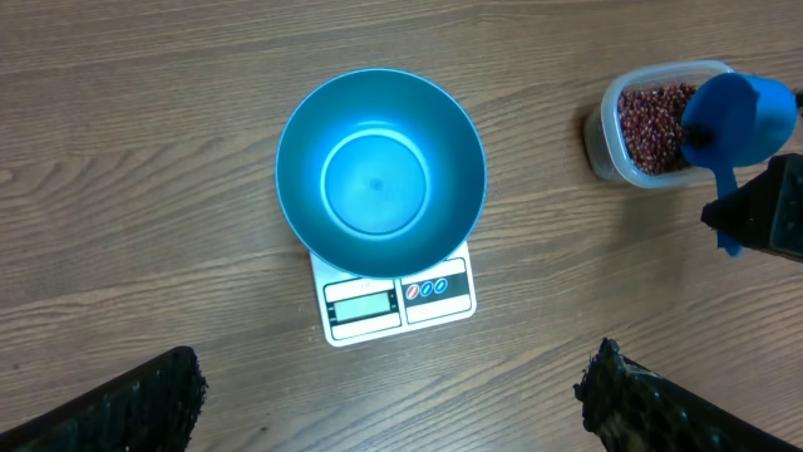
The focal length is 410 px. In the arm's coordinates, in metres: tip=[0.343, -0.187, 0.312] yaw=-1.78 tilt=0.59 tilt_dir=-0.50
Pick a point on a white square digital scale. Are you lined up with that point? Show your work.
White square digital scale: pixel (372, 308)
Going straight down, the gripper lands at: (343, 294)
Offset right in the picture ≈ 0.029 m
Offset up in the picture ≈ -0.014 m
Picture right, in the arm's axes = (cos(yaw), sin(yaw)) = (cos(-1.78), sin(-1.78)) = (-0.208, -0.978)
Picture up, in the arm's axes = (-sin(yaw), cos(yaw)) = (0.978, -0.208)
Move = offset right × picture right + offset up × picture up = 0.029 × (-0.208, -0.978) + (-0.014) × (0.978, -0.208) = (-0.020, -0.025) m
New position = tip + move = (0.343, -0.187) + (-0.020, -0.025) = (0.323, -0.212) m
Length of the move = √((-0.020)² + (-0.025)²) = 0.032 m
Lined up (within 0.02 m)? 0.032 ≥ 0.02, so no
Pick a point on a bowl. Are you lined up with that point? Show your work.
Bowl: pixel (383, 171)
Going straight down, the gripper lands at: (343, 294)
Offset right in the picture ≈ 0.034 m
Offset up in the picture ≈ 0.115 m
Picture right, in the arm's axes = (cos(yaw), sin(yaw)) = (cos(-1.78), sin(-1.78)) = (-0.208, -0.978)
Picture up, in the arm's axes = (-sin(yaw), cos(yaw)) = (0.978, -0.208)
Move = offset right × picture right + offset up × picture up = 0.034 × (-0.208, -0.978) + 0.115 × (0.978, -0.208) = (0.105, -0.057) m
New position = tip + move = (0.343, -0.187) + (0.105, -0.057) = (0.448, -0.244) m
Length of the move = √(0.105² + (-0.057)²) = 0.119 m
Lined up (within 0.02 m)? 0.119 ≥ 0.02, so no
